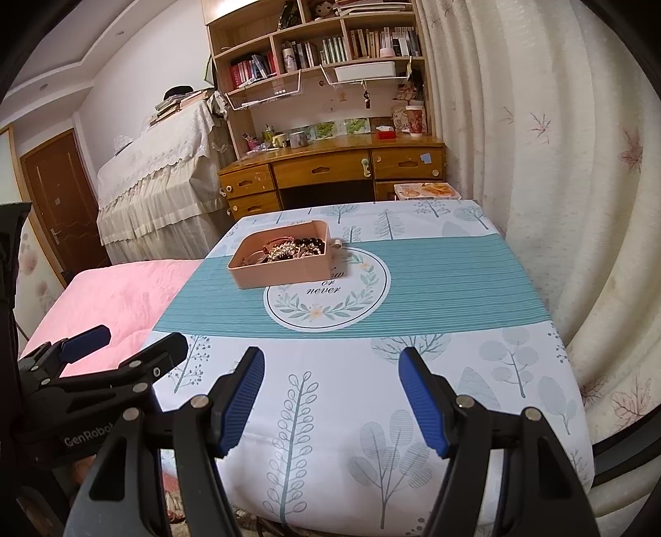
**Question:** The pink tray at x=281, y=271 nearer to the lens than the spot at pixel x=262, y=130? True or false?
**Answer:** true

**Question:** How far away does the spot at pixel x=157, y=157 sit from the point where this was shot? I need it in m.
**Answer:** approx. 1.226 m

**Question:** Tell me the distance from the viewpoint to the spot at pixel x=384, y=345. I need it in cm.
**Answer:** approx. 29.3 cm

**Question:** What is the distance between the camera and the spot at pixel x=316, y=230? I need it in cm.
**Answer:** approx. 49.4 cm

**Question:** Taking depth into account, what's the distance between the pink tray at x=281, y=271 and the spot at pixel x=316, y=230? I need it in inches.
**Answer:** approx. 5.3 in

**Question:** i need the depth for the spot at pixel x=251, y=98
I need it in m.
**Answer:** approx. 1.287 m

